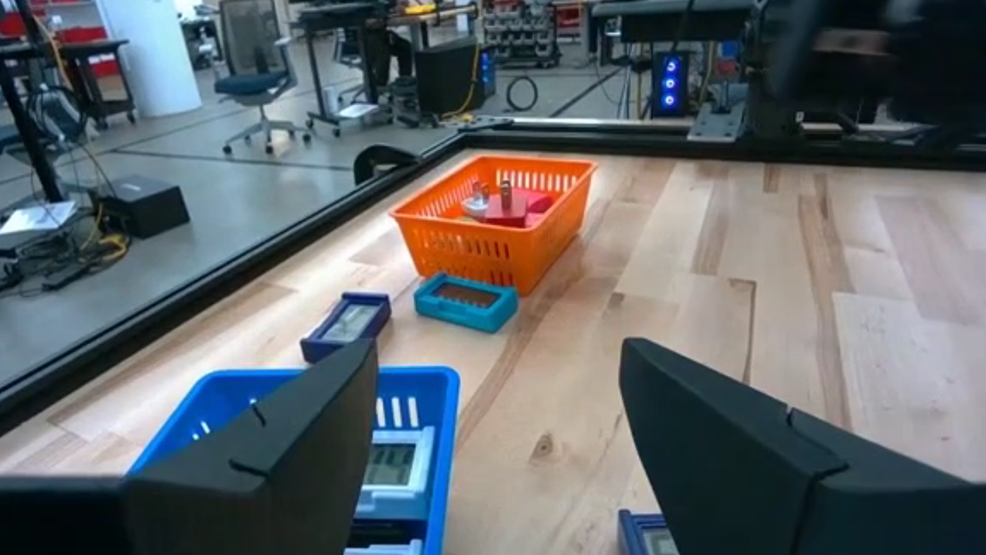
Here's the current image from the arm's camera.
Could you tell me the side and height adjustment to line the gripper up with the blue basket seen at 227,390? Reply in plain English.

10.8 centimetres to the left and 8.0 centimetres down.

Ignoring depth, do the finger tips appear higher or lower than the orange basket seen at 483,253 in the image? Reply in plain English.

In the image, the finger tips appear lower than the orange basket seen at 483,253.

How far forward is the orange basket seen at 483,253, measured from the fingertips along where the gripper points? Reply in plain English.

26.5 centimetres or so.

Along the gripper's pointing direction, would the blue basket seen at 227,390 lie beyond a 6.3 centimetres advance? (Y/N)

Y

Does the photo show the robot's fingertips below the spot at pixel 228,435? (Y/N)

N.

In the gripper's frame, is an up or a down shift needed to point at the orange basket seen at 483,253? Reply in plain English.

Move the gripper down.

